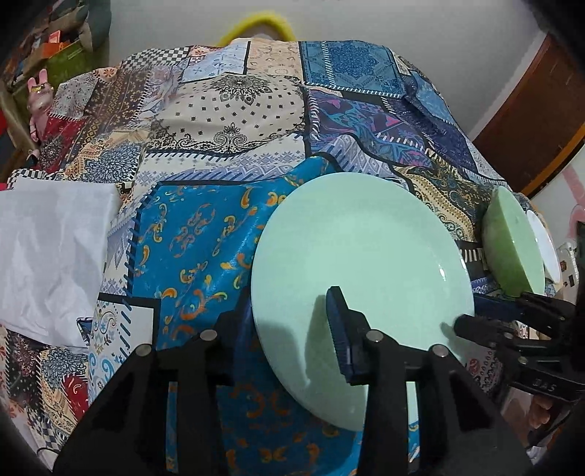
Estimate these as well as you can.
Which one is more in the foreground, point (397,223) or point (177,263)?
(A) point (397,223) (B) point (177,263)
(B)
Out of point (353,299) and point (371,210), which one is the farther away?
(A) point (371,210) (B) point (353,299)
(A)
What's the depth of point (422,327) in this frame?
(A) 0.137 metres (B) 0.235 metres
(A)
please estimate depth for point (321,44)
(A) 0.678 metres (B) 0.445 metres
(B)
Depth estimate for point (336,107), please.
(A) 0.165 metres (B) 0.310 metres
(B)
